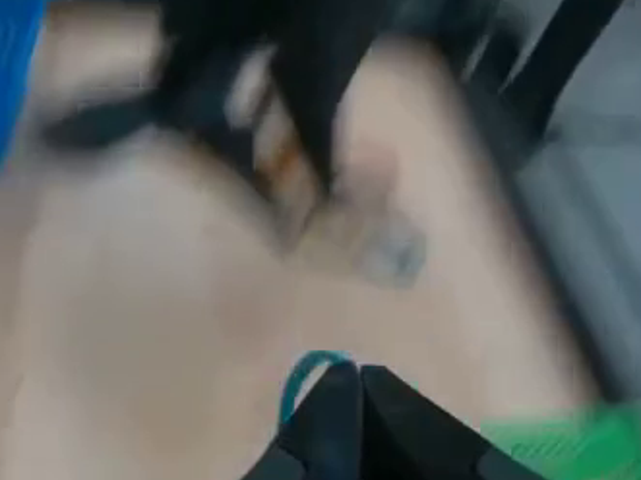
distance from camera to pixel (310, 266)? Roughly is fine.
Somewhere near 362 millimeters.
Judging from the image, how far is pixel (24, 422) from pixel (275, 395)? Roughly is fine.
Approximately 113 millimeters.
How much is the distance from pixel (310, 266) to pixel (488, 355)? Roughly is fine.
The distance is about 113 millimeters.
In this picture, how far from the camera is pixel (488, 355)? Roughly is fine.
It's roughly 358 millimeters from the lens.
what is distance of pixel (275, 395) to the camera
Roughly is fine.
It's 302 millimeters away.
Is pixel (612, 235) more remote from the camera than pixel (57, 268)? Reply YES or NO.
YES
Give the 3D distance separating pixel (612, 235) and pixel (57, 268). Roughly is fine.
They're about 1940 millimeters apart.
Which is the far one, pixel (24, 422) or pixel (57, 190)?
Pixel (57, 190) is deeper.
